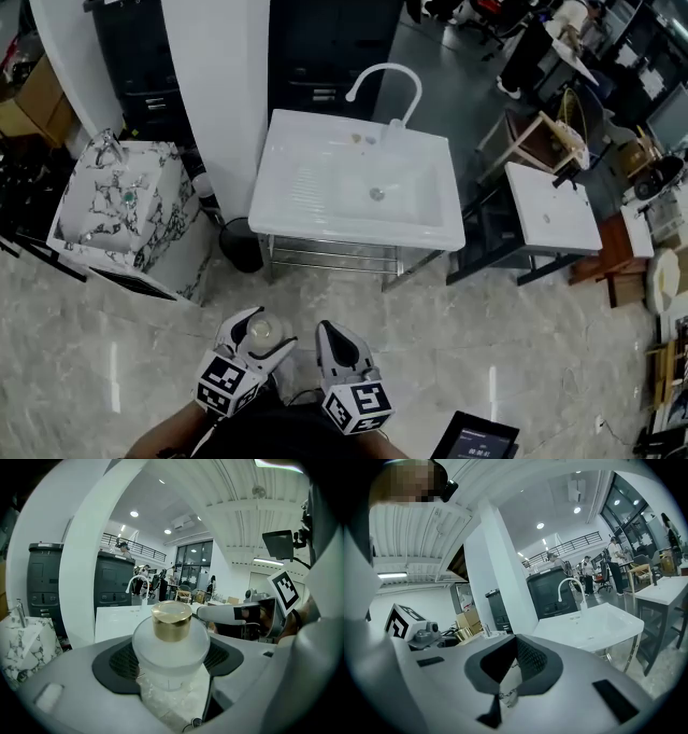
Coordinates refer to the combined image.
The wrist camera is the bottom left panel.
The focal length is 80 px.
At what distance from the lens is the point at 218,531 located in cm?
166.2

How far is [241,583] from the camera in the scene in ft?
11.87

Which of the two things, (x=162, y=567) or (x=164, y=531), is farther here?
(x=162, y=567)

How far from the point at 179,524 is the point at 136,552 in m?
3.70

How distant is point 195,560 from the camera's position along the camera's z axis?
5.90 metres

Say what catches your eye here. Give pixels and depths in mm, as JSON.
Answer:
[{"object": "gold cap", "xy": [171, 620], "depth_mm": 66}, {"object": "bottle", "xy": [171, 644], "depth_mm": 75}]

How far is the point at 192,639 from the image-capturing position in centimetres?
8.1

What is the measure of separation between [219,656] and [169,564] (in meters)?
7.86

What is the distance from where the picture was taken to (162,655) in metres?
0.07

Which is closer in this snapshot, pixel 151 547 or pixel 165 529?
pixel 165 529

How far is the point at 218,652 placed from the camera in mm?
71

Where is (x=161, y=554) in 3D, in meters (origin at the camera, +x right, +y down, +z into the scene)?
(-1.000, -3.748, 7.148)

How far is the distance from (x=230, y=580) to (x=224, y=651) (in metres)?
5.24

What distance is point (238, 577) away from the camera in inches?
146.64

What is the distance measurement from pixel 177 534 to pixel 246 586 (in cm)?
630.4

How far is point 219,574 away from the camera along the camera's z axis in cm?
444.1

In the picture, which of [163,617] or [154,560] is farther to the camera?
[154,560]

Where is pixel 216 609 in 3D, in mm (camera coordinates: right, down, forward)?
(71, 23, 120)
